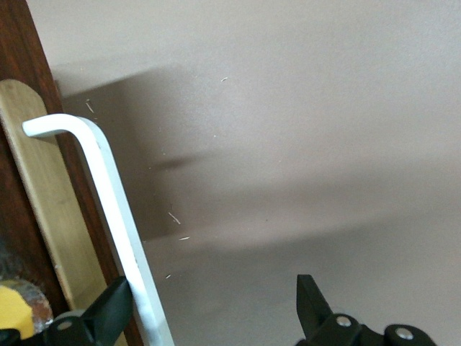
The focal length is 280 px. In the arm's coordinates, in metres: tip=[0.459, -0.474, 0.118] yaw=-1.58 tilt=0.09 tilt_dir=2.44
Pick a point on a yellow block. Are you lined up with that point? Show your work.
Yellow block: at (15, 310)
Spot straight below the gripper: (229, 219)
Gap right in the picture ~ -0.086 m
Gap up in the picture ~ 0.008 m, ignoring height (the point only appears below the landing spot because of the viewpoint)
Picture right, in the arm's axes = (cos(yaw), sin(yaw)) = (cos(-1.58), sin(-1.58)) = (-0.009, -1.000)
Picture up, in the arm's axes = (-sin(yaw), cos(yaw)) = (1.000, -0.009)
Move = gap right * picture right + gap up * picture up = -0.086 * (-0.009, -1.000) + 0.008 * (1.000, -0.009) = (0.009, 0.086) m
New position = tip + move = (0.459, -0.474) + (0.009, 0.086) = (0.468, -0.388) m
Length of the move = sqrt(0.009**2 + 0.086**2) = 0.086 m
Lined up (within 0.02 m)? 0.086 >= 0.02, so no
